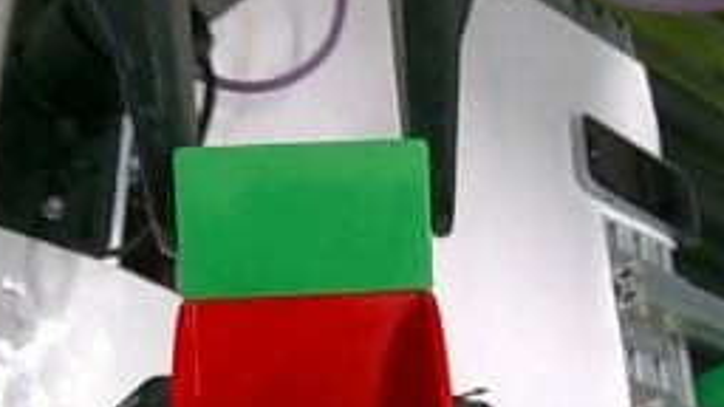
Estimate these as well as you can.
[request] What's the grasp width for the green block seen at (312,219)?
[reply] Around 1.8 cm
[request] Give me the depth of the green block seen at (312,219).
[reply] Around 13.8 cm
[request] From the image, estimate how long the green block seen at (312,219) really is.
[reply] Around 3.1 cm
